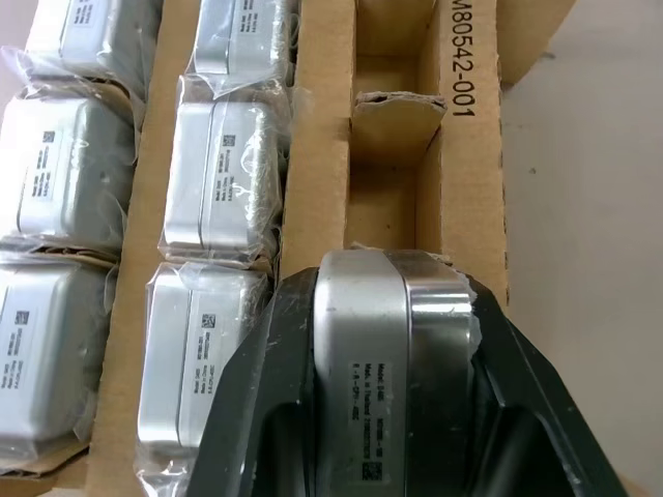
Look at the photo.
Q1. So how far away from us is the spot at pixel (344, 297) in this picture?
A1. roughly 6.4 centimeters

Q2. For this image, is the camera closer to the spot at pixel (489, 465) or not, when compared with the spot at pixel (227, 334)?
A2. yep

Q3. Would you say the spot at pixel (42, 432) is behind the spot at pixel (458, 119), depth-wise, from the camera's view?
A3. nope

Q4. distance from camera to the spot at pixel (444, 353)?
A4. roughly 6.0 centimeters

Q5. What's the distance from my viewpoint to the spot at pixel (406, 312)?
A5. roughly 6.2 centimeters

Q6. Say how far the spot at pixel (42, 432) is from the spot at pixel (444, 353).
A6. roughly 9.0 centimeters

